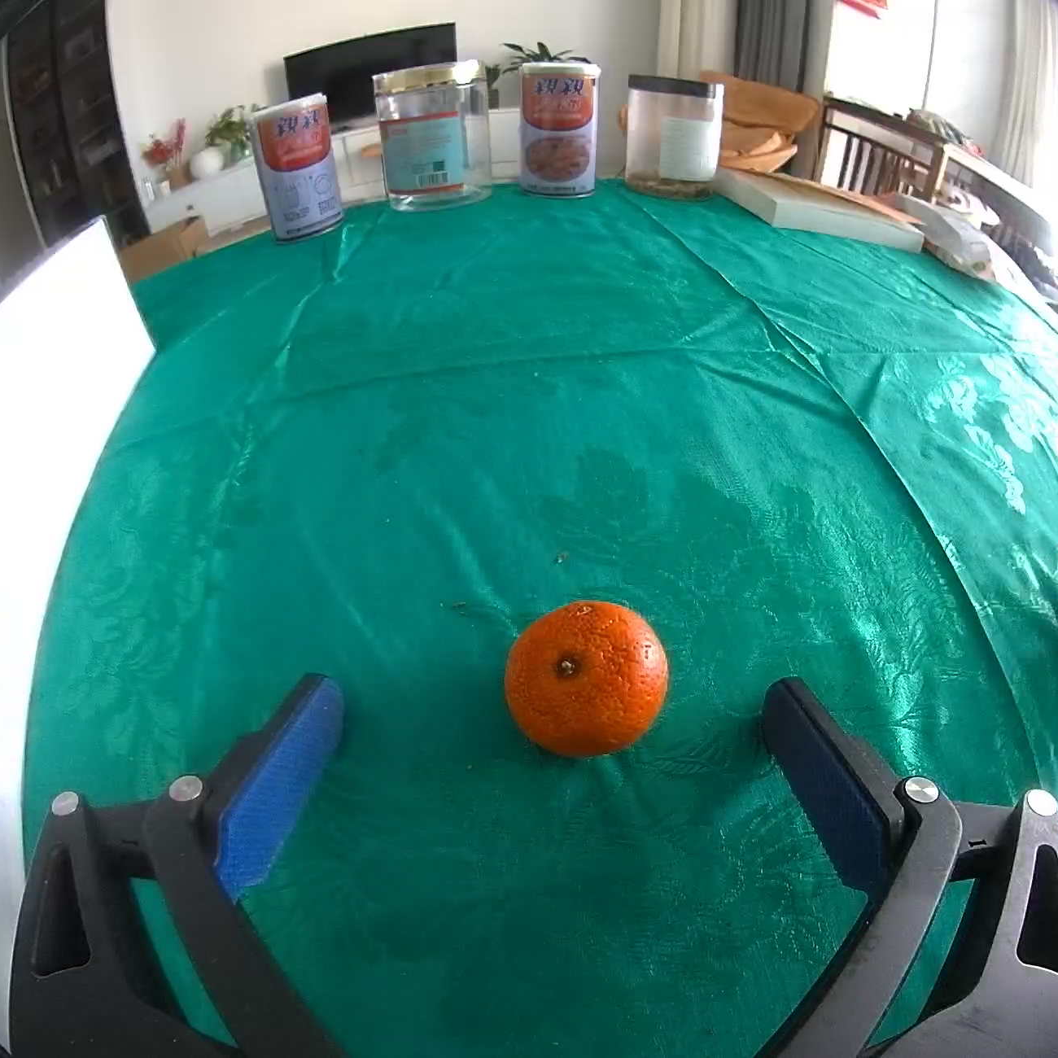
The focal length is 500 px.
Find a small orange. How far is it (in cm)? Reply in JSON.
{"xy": [586, 681], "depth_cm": 9.2}
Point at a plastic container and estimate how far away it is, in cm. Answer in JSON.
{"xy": [414, 141], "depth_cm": 28.3}
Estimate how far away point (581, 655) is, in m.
0.094
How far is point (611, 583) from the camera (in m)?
0.133
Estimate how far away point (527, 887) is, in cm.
8.8
